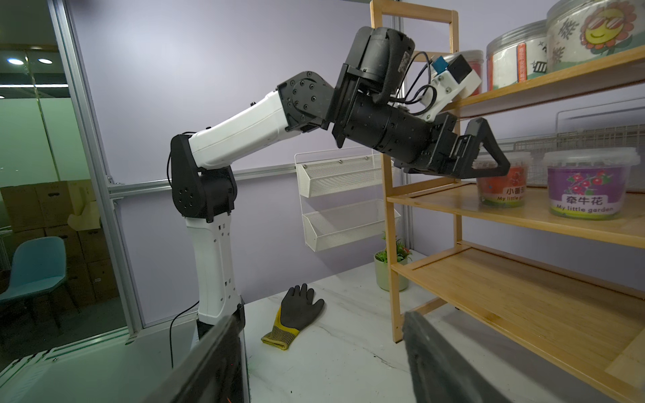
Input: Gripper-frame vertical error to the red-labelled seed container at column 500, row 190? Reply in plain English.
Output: For the arm to point straight at the red-labelled seed container at column 500, row 190, its up/down shift in gripper coordinates is 4.6 cm down.
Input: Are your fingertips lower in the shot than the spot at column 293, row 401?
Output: No.
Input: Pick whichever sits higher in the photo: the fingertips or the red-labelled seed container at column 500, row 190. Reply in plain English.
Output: In the photo, the red-labelled seed container at column 500, row 190 appears higher than the fingertips.
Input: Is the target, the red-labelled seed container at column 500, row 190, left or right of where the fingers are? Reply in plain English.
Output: In this image, the red-labelled seed container at column 500, row 190 sits on the gripper's right.
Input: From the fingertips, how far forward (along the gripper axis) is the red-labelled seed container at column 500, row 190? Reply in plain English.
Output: In the pointing direction, the distance still to close between the jaws and the red-labelled seed container at column 500, row 190 is 22.5 cm.
